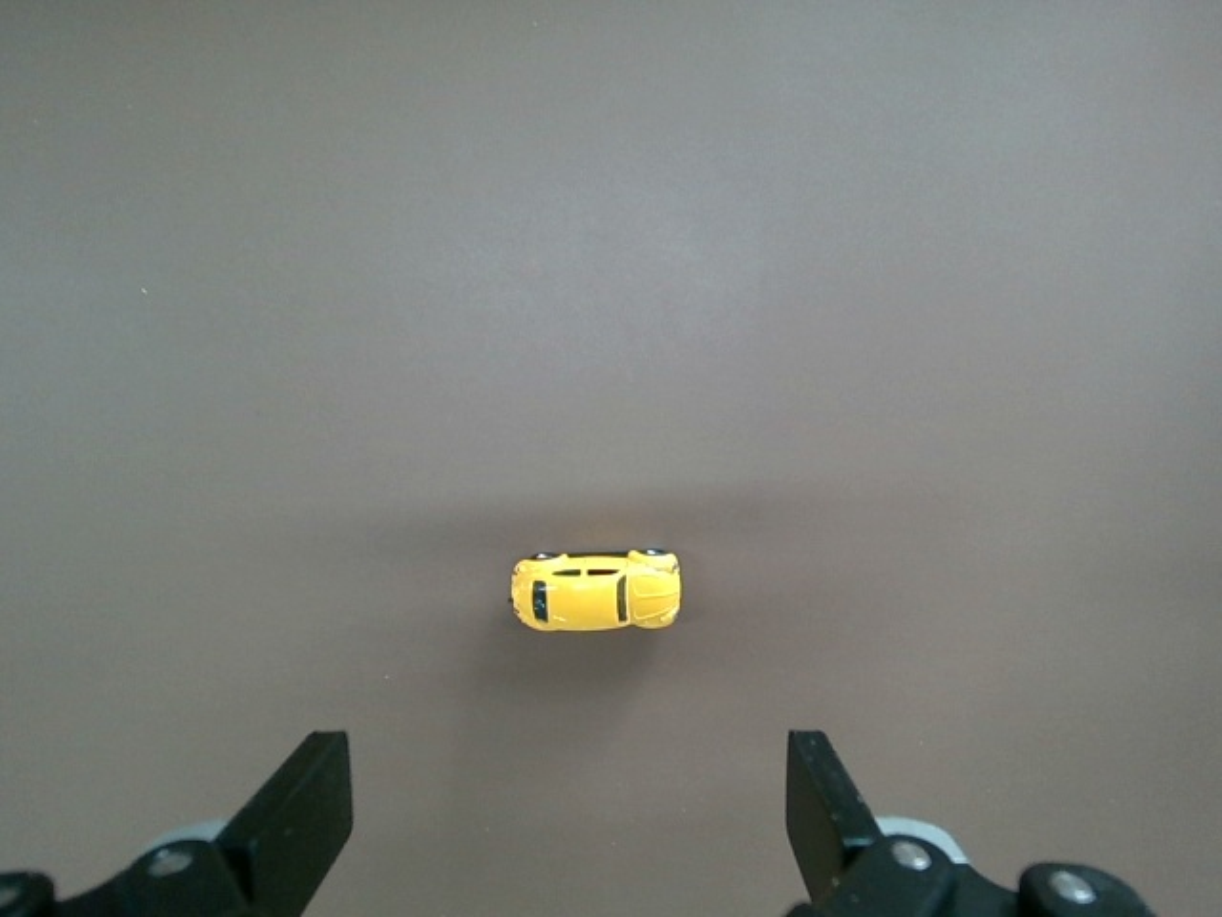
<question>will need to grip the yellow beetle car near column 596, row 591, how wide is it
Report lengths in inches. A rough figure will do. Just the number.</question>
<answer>2</answer>
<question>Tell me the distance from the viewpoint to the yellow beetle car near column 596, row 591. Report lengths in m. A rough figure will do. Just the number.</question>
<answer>0.44</answer>
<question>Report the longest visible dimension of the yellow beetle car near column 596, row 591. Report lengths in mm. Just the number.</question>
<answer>104</answer>
